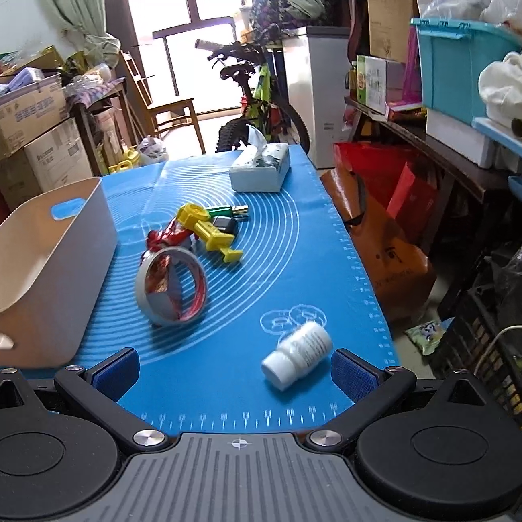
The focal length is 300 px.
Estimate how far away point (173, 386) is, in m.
0.29
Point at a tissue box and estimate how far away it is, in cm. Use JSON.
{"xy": [261, 167], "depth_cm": 49.7}
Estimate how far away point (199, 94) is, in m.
2.73
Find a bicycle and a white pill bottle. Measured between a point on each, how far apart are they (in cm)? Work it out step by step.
Bicycle: at (261, 100), depth ≈ 104.1 cm
White pill bottle: at (297, 355), depth ≈ 25.4 cm
Gap across the image ≈ 79.5 cm
Depth gap = 104.1 − 25.4 = 78.7 cm
Distance = √(gap across the image² + depth gap²) = √(79.5² + 78.7²) = 111.9 cm
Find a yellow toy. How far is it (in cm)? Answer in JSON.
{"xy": [211, 235], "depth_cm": 39.3}
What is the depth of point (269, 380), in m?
0.28
